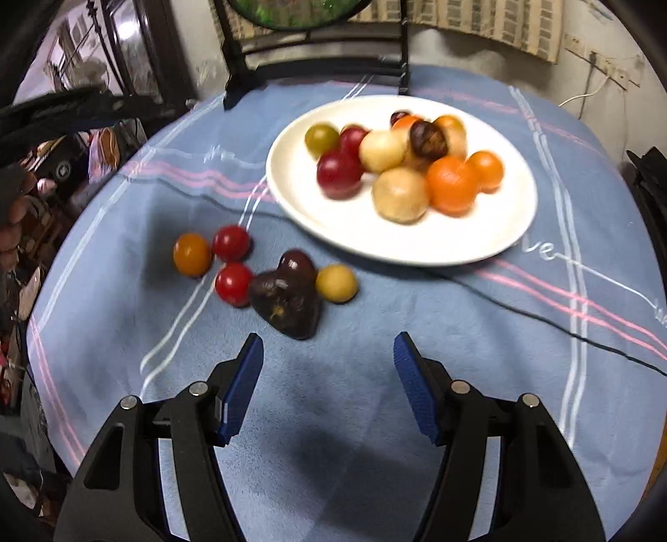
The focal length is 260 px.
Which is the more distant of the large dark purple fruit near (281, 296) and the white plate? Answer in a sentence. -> Of the large dark purple fruit near (281, 296) and the white plate, the one with the larger depth is the white plate.
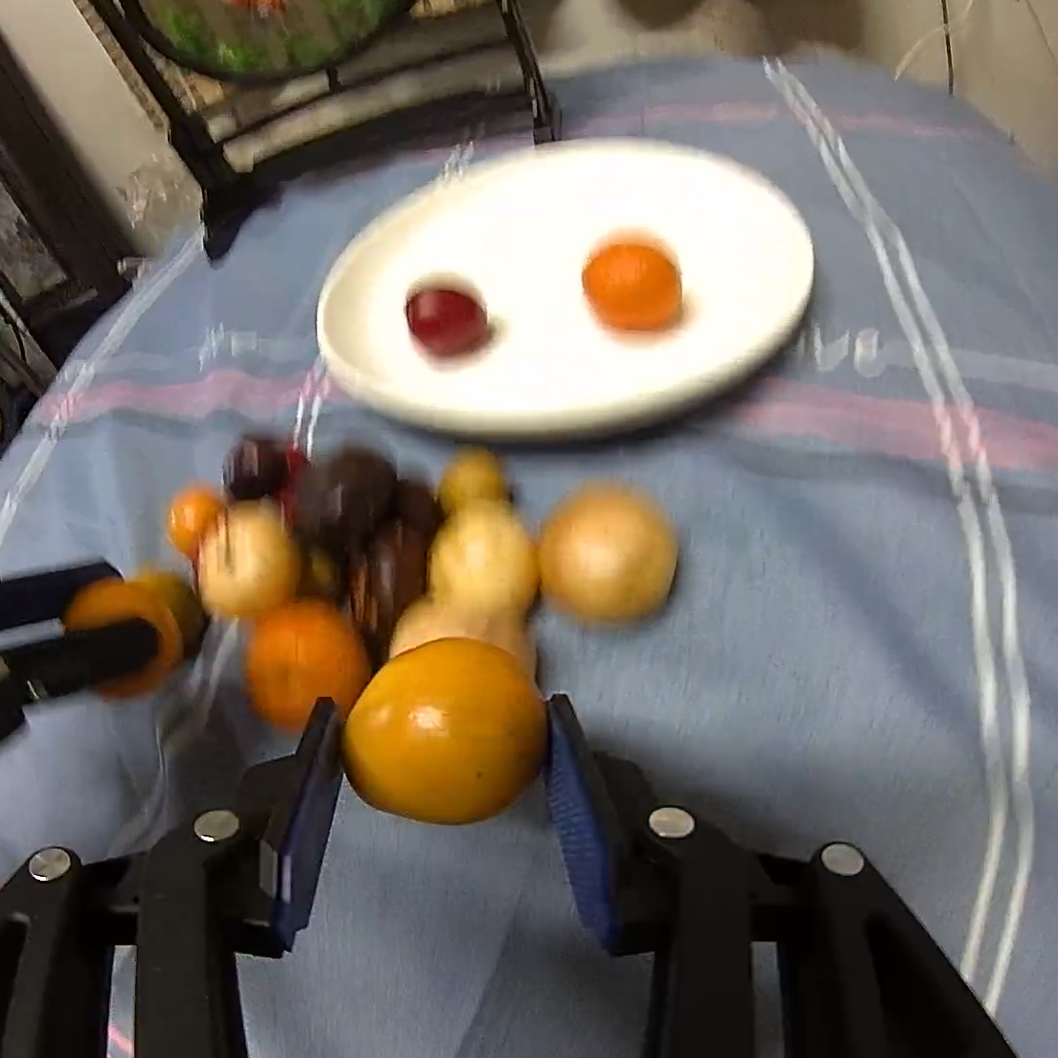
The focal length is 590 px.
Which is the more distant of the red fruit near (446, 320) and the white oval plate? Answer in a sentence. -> Of the red fruit near (446, 320) and the white oval plate, the one with the larger depth is the white oval plate.
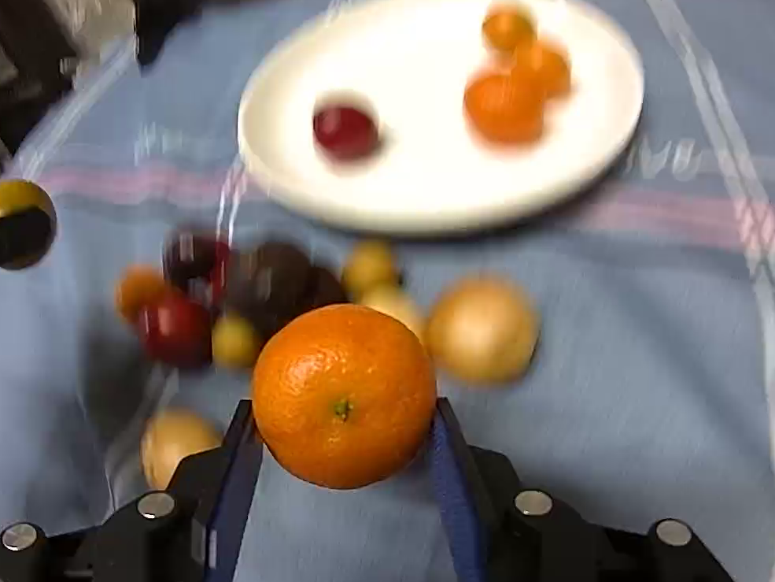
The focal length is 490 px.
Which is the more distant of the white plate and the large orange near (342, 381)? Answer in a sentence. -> Of the white plate and the large orange near (342, 381), the one with the larger depth is the white plate.
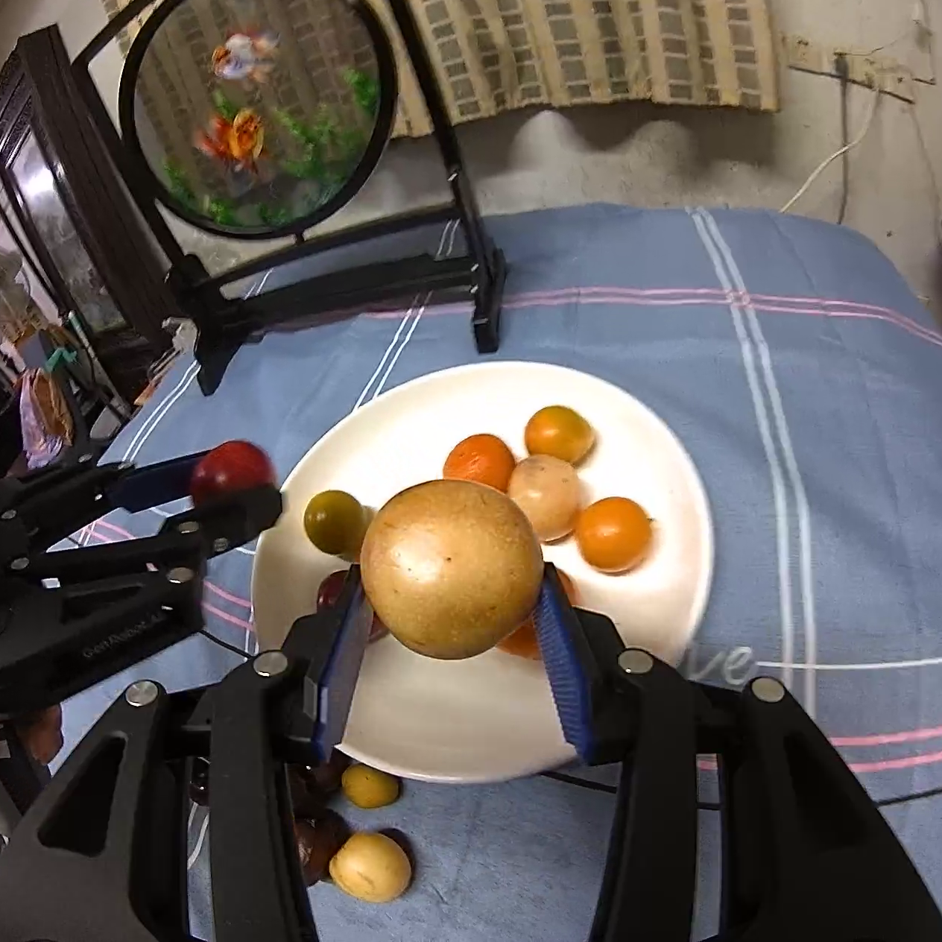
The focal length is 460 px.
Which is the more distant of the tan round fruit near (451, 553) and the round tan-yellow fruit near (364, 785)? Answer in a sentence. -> Of the tan round fruit near (451, 553) and the round tan-yellow fruit near (364, 785), the one with the larger depth is the round tan-yellow fruit.
